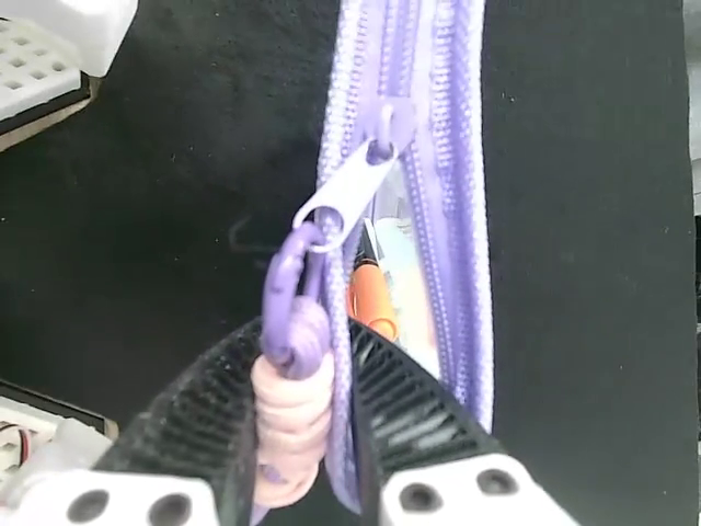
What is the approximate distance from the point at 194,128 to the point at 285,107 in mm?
55

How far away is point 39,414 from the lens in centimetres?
23.5

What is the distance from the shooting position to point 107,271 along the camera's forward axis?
250mm

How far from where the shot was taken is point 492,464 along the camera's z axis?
8.3 cm

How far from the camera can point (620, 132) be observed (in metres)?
0.420

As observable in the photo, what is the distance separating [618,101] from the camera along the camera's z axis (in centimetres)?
42.0

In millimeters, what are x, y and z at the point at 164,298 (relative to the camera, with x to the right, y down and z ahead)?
(-94, 21, 261)

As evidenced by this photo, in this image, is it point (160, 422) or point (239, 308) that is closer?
point (160, 422)

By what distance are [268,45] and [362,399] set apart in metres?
0.247

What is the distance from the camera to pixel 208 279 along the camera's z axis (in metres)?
0.270

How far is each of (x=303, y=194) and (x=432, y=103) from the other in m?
0.186

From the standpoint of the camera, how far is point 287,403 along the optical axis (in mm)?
101

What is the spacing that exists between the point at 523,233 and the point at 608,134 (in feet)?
0.421

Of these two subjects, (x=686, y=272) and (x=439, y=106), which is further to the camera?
(x=686, y=272)

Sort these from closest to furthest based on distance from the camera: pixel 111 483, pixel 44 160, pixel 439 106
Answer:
pixel 111 483 < pixel 439 106 < pixel 44 160

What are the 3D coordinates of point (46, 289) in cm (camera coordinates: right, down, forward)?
(-14.2, 1.5, 23.9)

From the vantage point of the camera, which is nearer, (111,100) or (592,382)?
(111,100)

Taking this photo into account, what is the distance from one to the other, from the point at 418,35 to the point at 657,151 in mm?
420

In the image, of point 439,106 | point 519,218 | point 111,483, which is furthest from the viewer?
point 519,218

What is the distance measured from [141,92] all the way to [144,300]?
0.354 ft

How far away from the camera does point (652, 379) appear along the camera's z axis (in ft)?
1.409

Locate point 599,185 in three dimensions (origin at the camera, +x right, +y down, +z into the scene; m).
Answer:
(0.209, -0.060, 0.407)

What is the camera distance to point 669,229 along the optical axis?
44.3 centimetres
